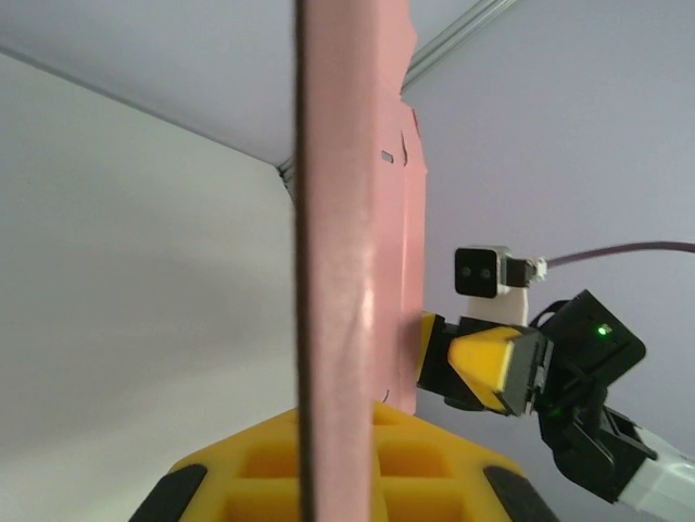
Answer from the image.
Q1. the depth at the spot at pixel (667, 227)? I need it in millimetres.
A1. 638mm

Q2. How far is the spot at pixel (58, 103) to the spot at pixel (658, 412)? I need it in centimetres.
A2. 90.7cm

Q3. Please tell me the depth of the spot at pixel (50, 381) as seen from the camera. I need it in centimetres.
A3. 31.3cm

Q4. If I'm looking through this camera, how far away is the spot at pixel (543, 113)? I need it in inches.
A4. 28.6in

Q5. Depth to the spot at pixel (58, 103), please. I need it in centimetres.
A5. 48.0cm

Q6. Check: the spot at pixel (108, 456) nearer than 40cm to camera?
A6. yes

